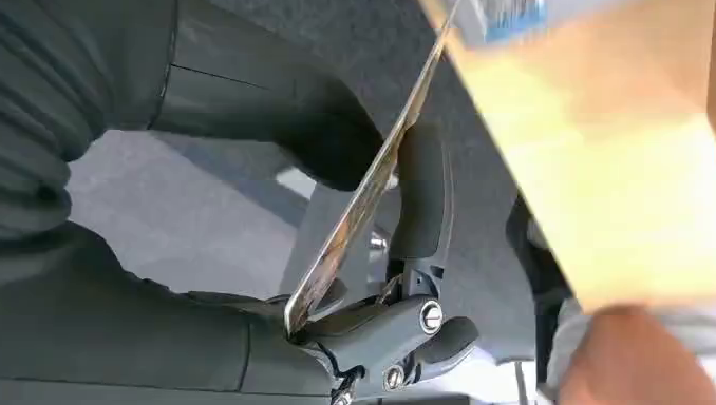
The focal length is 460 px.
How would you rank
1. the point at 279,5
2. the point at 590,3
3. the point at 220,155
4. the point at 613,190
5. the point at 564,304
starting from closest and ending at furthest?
the point at 590,3, the point at 613,190, the point at 564,304, the point at 279,5, the point at 220,155

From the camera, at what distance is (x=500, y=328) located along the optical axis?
300.2cm

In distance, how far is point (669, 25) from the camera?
0.201 m

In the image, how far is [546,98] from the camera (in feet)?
0.782

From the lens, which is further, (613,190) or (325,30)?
(325,30)

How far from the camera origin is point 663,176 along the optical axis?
28.7cm

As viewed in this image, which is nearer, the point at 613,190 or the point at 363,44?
the point at 613,190

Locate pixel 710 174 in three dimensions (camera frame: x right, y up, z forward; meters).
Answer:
(0.231, 0.018, 0.285)

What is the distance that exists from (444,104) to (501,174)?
38.2 centimetres

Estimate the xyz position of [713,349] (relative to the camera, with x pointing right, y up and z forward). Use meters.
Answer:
(0.513, -0.213, 0.620)

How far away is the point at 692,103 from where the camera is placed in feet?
0.777

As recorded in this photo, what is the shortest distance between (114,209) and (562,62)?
6.218ft

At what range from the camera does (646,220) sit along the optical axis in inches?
13.08

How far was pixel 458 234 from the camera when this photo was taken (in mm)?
1899

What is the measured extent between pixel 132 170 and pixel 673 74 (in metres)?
1.648

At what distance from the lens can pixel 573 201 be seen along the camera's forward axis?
31.4cm

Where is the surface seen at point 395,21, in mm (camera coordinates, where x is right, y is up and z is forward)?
(88, 415, 1057)

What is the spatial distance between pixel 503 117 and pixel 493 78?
0.095ft

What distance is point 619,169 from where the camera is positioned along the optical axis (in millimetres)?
283

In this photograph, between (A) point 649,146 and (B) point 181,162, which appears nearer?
(A) point 649,146

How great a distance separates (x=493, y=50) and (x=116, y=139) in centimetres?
149.5

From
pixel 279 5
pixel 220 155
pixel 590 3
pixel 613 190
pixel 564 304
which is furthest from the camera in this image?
pixel 220 155

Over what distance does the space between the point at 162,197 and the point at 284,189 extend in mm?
471
